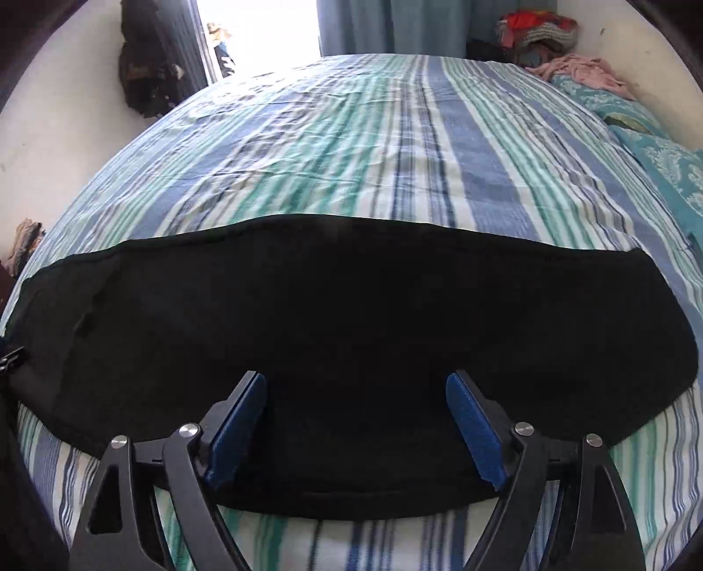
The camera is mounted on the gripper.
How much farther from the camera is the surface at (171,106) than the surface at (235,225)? 117.4 centimeters
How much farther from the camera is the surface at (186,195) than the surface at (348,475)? 12.0 centimeters
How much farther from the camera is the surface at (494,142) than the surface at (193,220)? 5.9 centimeters
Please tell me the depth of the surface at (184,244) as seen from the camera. 16.3 centimeters
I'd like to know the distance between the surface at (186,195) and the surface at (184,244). 8.8 centimeters
